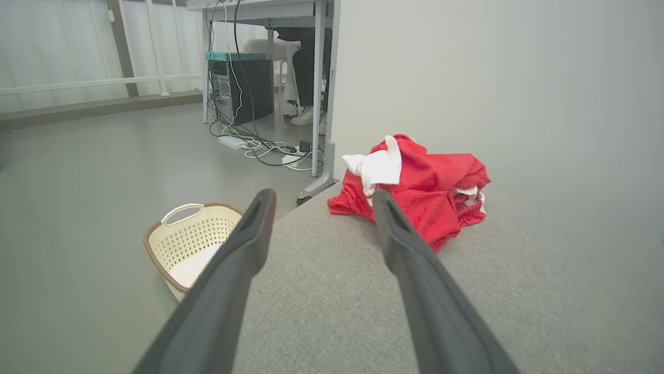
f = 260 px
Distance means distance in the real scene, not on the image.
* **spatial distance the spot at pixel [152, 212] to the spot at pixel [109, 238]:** 6.9 inches
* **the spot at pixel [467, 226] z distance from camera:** 13.7 inches
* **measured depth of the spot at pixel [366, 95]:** 35.1 inches
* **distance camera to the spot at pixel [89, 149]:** 62.8 inches
